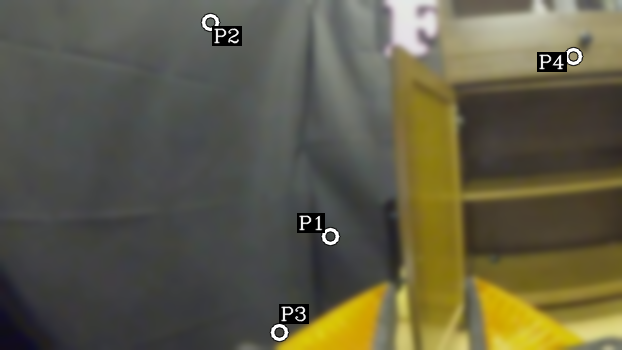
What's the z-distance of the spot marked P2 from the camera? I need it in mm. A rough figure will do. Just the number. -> 922
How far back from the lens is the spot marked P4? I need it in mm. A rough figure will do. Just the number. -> 380
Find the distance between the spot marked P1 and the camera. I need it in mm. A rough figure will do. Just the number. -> 1206
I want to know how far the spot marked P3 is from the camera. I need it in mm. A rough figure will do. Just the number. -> 959
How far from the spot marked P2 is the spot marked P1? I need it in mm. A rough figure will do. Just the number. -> 981
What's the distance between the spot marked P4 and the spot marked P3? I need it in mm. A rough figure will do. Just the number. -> 1214
